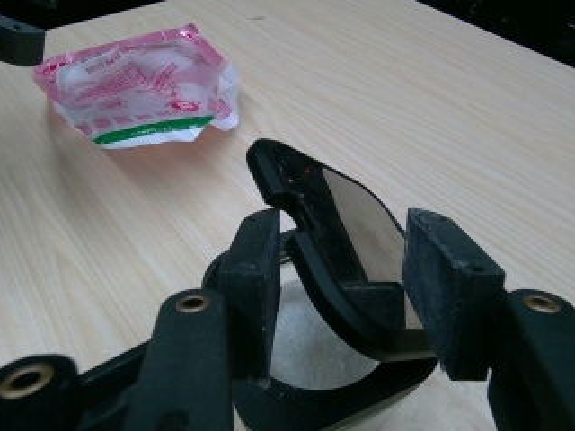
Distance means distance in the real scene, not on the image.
Say how far pixel (342, 394) is from pixel (20, 157).
=> 31.2 centimeters
Estimate the depth separation of pixel (311, 106) relative to pixel (432, 388).
=> 16.2 centimeters
From the camera's point of view, how much farther is pixel (97, 225) than pixel (342, 394)?
=> 14.9 centimeters
Is the camera closer to pixel (20, 157) than to pixel (493, 333)?
=> No
Next, the distance between pixel (493, 333) and pixel (97, 225).
=> 26.1 centimeters
Range to pixel (502, 216)?
=> 28.0 centimeters
Estimate the true distance between pixel (311, 106) and pixel (432, 388).
=> 25.8 centimeters
